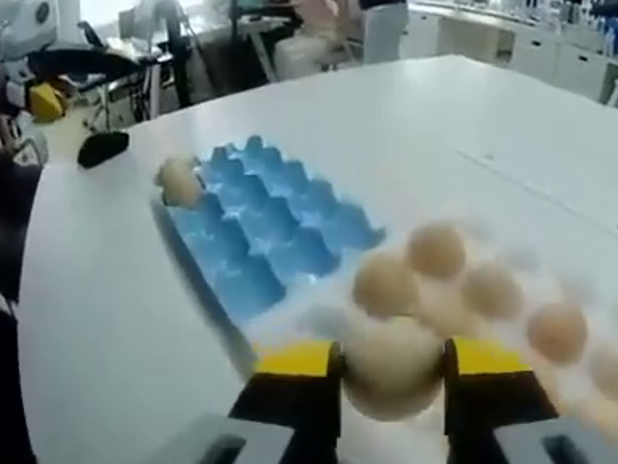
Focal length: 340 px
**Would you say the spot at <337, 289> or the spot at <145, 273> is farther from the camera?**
spot at <145, 273>

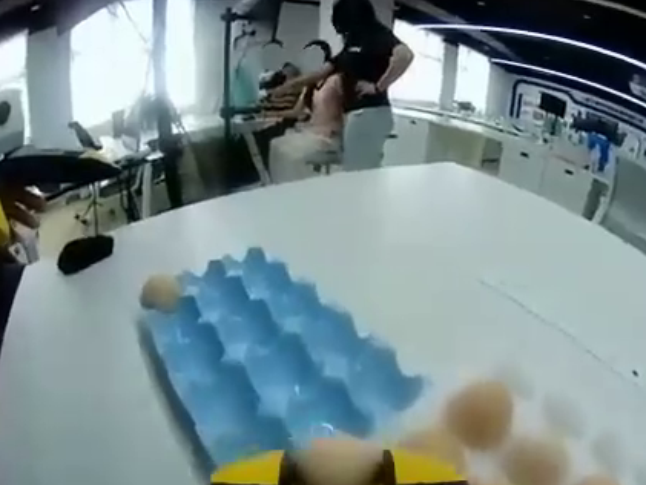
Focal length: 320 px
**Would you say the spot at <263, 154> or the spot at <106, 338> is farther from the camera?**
spot at <263, 154>

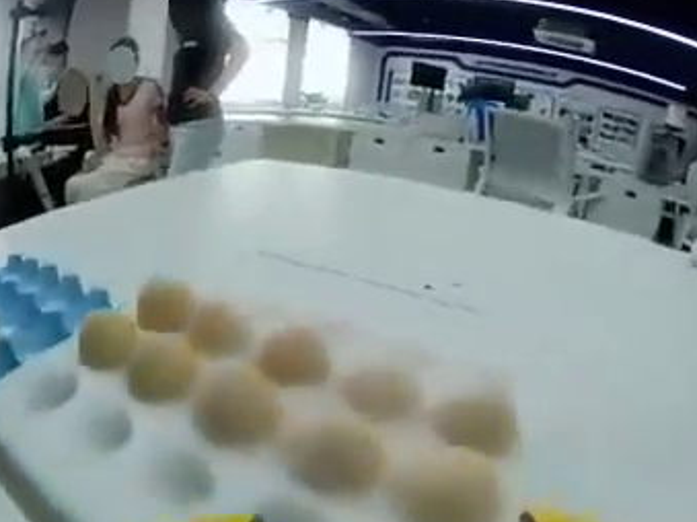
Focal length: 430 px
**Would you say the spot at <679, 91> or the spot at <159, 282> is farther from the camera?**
spot at <679, 91>

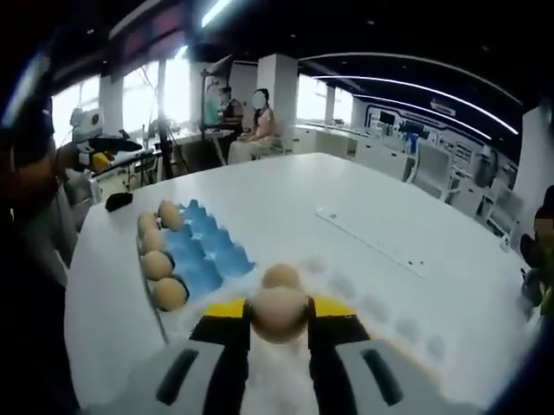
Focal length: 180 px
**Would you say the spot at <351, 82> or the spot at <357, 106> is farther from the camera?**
spot at <357, 106>

